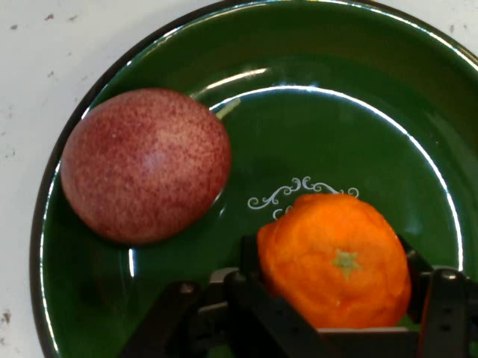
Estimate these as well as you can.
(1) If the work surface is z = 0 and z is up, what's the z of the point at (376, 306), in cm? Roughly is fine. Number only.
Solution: 7
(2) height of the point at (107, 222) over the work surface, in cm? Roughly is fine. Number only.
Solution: 5
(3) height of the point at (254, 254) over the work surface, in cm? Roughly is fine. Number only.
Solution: 5
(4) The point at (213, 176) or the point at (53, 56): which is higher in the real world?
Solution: point at (213, 176)
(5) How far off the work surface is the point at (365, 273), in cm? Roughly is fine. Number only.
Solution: 7
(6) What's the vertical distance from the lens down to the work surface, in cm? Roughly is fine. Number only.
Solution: 22
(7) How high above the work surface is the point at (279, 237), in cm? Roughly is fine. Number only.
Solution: 6
